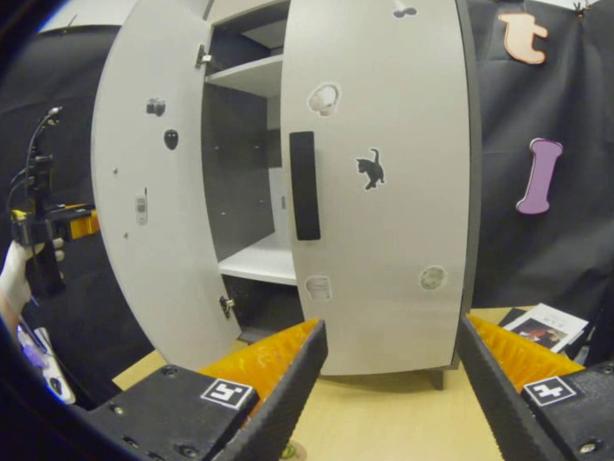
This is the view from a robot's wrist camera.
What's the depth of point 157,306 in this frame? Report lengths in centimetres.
I'd estimate 42.3cm.
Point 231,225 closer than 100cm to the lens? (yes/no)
yes
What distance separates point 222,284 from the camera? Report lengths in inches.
The depth is 23.5in.
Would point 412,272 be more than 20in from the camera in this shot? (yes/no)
no
